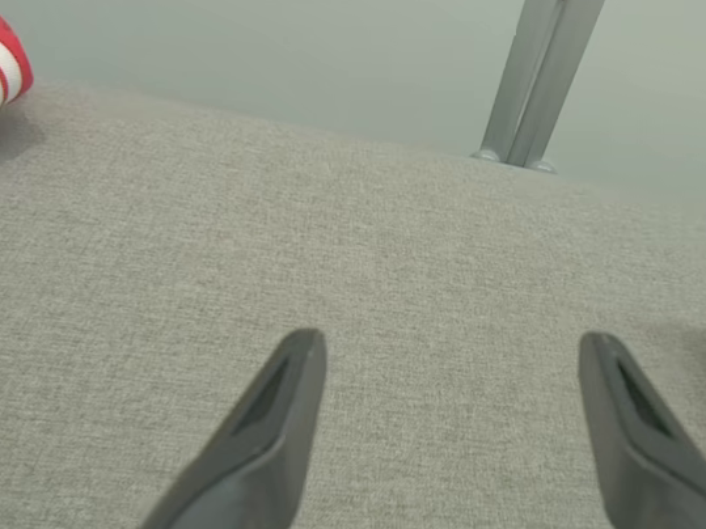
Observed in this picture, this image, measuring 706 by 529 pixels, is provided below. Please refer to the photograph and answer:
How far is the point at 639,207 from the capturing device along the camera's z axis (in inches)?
15.79

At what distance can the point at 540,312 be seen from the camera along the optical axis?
280 millimetres

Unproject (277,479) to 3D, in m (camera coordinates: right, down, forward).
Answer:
(-0.010, 0.027, 0.081)

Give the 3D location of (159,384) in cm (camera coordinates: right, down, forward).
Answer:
(-6.4, 4.0, 22.0)

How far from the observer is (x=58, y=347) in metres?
0.228

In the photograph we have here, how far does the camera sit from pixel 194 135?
37.4 cm

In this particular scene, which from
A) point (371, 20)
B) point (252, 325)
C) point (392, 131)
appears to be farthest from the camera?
point (392, 131)

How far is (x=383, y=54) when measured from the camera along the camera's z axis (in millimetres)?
679

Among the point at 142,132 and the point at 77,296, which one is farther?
the point at 142,132

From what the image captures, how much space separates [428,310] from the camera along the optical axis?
0.882ft

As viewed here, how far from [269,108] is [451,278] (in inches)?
18.98

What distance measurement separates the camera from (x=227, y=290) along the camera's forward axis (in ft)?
0.859

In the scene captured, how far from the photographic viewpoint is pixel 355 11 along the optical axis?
25.85 inches

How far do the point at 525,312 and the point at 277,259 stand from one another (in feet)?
0.366

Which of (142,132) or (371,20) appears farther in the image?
(371,20)

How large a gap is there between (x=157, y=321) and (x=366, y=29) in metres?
0.503

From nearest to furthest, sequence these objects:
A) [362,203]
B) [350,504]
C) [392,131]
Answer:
[350,504]
[362,203]
[392,131]

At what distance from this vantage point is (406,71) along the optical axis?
0.689 m

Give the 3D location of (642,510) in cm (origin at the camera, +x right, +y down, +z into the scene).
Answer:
(3.6, 3.1, 7.4)

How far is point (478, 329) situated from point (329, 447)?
89 mm

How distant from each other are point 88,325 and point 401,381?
0.113m

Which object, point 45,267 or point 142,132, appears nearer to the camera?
point 45,267

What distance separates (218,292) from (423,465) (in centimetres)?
10.8
